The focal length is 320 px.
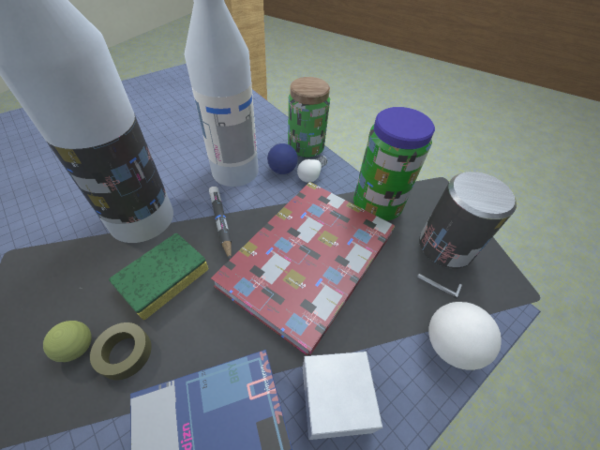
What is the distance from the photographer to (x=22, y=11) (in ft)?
0.77

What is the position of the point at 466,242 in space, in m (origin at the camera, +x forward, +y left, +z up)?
(0.372, -0.195, -0.020)

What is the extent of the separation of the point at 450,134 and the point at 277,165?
1914mm

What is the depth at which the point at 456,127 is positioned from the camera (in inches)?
82.46

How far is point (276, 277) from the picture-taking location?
378mm

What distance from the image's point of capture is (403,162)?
37.6 centimetres

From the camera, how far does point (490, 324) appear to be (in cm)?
30.6

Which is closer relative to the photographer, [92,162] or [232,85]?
[92,162]

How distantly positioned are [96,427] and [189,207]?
0.910 feet

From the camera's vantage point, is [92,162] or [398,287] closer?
[92,162]

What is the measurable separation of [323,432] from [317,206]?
27.4cm

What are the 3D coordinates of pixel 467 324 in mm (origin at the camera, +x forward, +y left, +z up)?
(304, -161, -96)

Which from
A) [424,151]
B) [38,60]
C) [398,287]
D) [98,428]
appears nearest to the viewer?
[38,60]

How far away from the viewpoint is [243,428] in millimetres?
245

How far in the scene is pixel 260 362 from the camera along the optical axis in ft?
0.91

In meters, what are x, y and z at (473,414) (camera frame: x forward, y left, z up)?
(1.046, -0.573, -0.626)

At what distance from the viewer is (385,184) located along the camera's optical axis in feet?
1.33

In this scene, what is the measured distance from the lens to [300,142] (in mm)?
524

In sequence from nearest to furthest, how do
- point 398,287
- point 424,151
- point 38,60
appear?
point 38,60
point 424,151
point 398,287

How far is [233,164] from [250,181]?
0.163 ft

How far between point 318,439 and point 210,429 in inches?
4.31

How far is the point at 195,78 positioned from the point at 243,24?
1.15 m

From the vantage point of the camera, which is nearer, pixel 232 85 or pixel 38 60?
pixel 38 60
